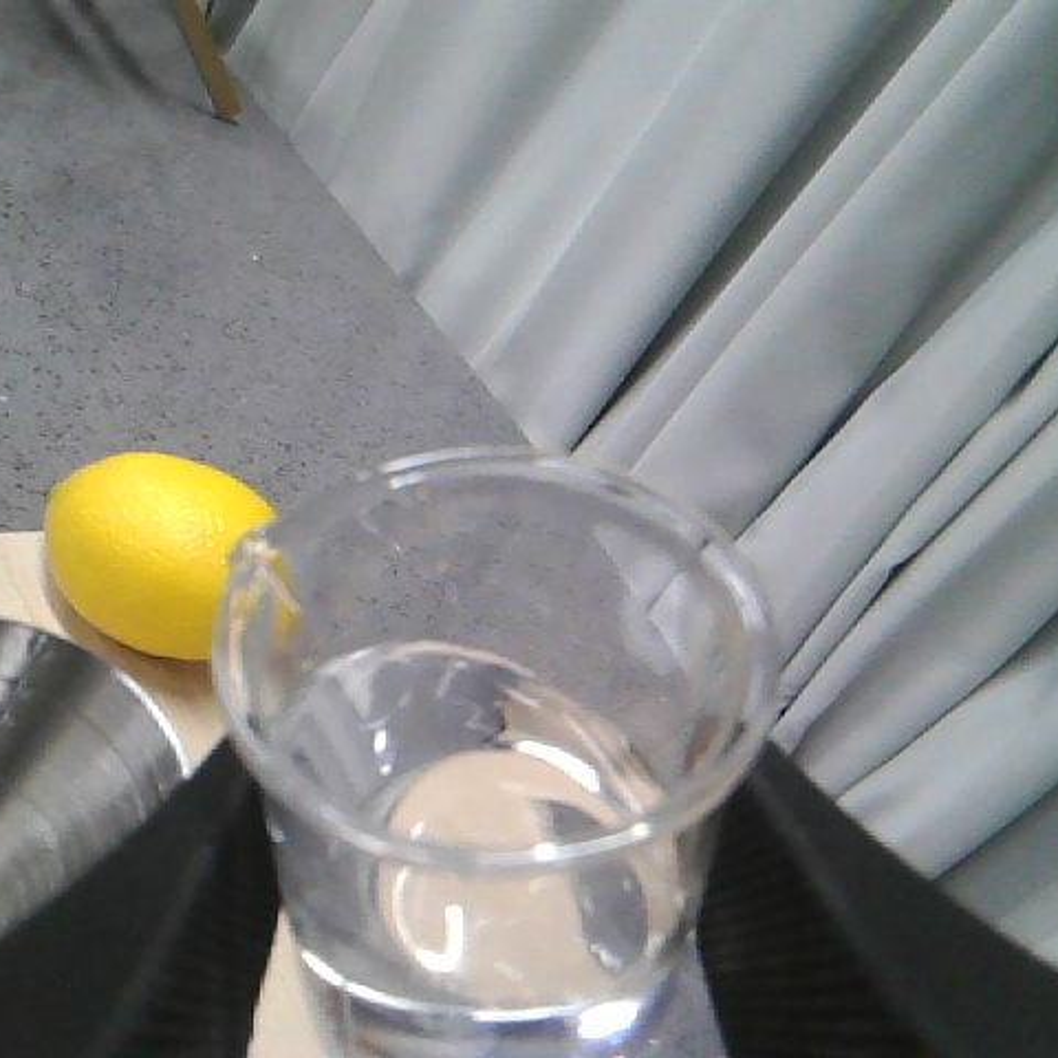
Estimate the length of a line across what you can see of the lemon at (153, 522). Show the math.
Actual size ~ 6.1 cm
Endpoints: (102, 631), (184, 459)
Size in pixels = sqrt((184 - 102)**2 + (631 - 459)**2) = 191 px
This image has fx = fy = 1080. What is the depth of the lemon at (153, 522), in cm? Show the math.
Distance = focal length * actual size / size in pixels = 1080 * 6.1 / 191 = 34.5 cm
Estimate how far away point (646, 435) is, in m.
0.674
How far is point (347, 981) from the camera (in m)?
0.099
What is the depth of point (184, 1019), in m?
0.079
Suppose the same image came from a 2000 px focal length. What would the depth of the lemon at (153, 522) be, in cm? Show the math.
Distance = focal length * actual size / size in pixels = 2000 * 6.1 / 191 = 63.9 cm
